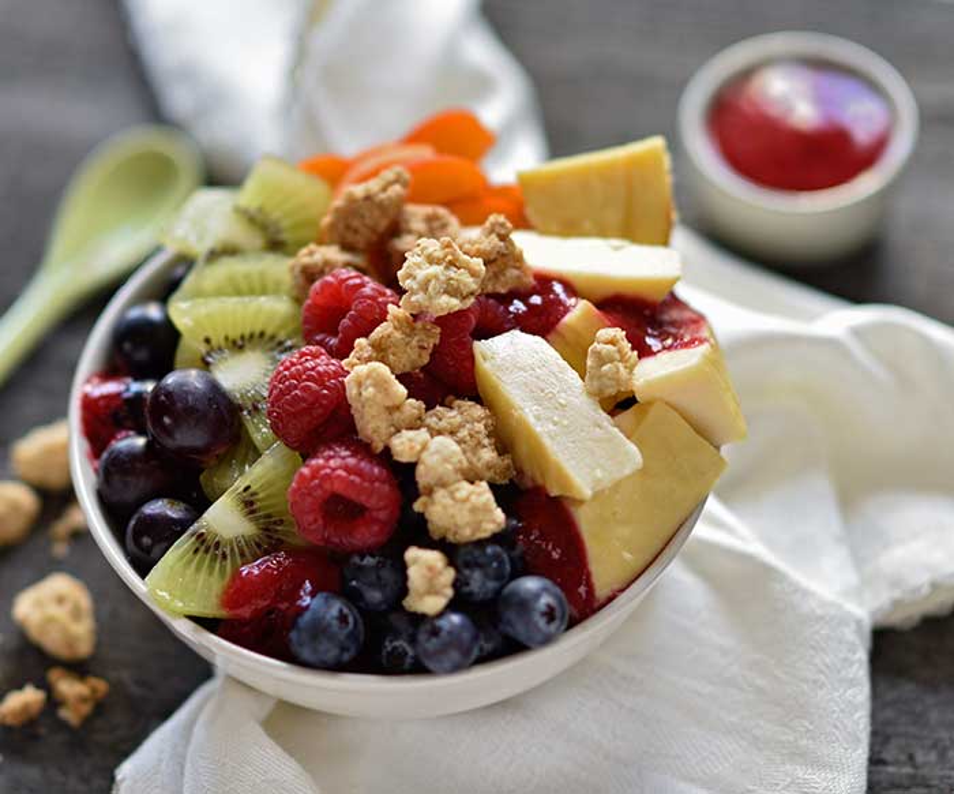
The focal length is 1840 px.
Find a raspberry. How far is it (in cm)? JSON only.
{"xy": [345, 498], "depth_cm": 34.6}
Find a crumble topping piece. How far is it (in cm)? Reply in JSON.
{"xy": [397, 343], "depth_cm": 35.5}
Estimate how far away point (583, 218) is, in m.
0.400
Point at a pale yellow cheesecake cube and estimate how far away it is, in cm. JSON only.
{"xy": [549, 418], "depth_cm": 35.1}
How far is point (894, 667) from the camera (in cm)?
41.4
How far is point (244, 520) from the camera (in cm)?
35.9
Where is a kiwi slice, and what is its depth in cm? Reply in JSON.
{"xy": [228, 538], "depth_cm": 35.8}
